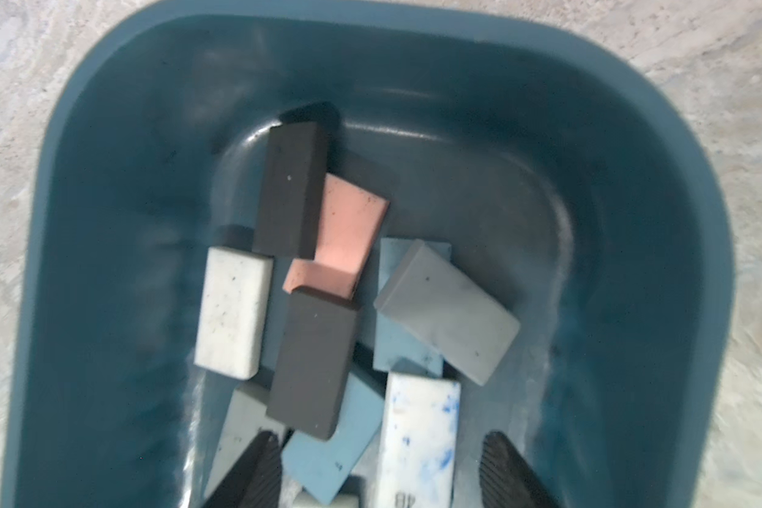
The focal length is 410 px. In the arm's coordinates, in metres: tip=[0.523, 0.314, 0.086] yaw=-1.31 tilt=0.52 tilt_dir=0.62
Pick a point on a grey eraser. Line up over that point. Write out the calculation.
Grey eraser: at (445, 326)
Where the gripper would land: (412, 384)
Offset right in the image ≈ 0.011 m
Offset up in the image ≈ 0.020 m
Image right, in the arm's axes = (cos(yaw), sin(yaw)) = (cos(-1.31), sin(-1.31)) = (0.258, -0.966)
Image up, in the arm's axes = (-sin(yaw), cos(yaw)) = (0.966, 0.258)
Move = offset right × image right + offset up × image up = 0.011 × (0.258, -0.966) + 0.020 × (0.966, 0.258) = (0.022, -0.005) m
Target = tip + move = (0.523, 0.314) + (0.022, -0.005) = (0.545, 0.309) m
Length of the move = √(0.022² + (-0.005)²) = 0.023 m
Lined up before the move (within 0.02 m)? 0.023 ≥ 0.02, so no
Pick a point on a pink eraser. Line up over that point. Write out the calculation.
Pink eraser: at (351, 229)
Where the gripper would land: (412, 384)
Offset right in the image ≈ -0.022 m
Offset up in the image ≈ 0.048 m
Image right, in the arm's axes = (cos(yaw), sin(yaw)) = (cos(-1.31), sin(-1.31)) = (0.258, -0.966)
Image up, in the arm's axes = (-sin(yaw), cos(yaw)) = (0.966, 0.258)
Move = offset right × image right + offset up × image up = -0.022 × (0.258, -0.966) + 0.048 × (0.966, 0.258) = (0.041, 0.034) m
Target = tip + move = (0.523, 0.314) + (0.041, 0.034) = (0.564, 0.348) m
Length of the move = √(0.041² + 0.034²) = 0.053 m
Lined up before the move (within 0.02 m)? 0.053 ≥ 0.02, so no
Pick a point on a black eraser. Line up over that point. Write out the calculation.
Black eraser: at (295, 191)
Where the gripper would land: (412, 384)
Offset right in the image ≈ -0.041 m
Offset up in the image ≈ 0.061 m
Image right, in the arm's axes = (cos(yaw), sin(yaw)) = (cos(-1.31), sin(-1.31)) = (0.258, -0.966)
Image up, in the arm's axes = (-sin(yaw), cos(yaw)) = (0.966, 0.258)
Move = offset right × image right + offset up × image up = -0.041 × (0.258, -0.966) + 0.061 × (0.966, 0.258) = (0.048, 0.055) m
Target = tip + move = (0.523, 0.314) + (0.048, 0.055) = (0.571, 0.369) m
Length of the move = √(0.048² + 0.055²) = 0.073 m
Lined up before the move (within 0.02 m)? 0.073 ≥ 0.02, so no
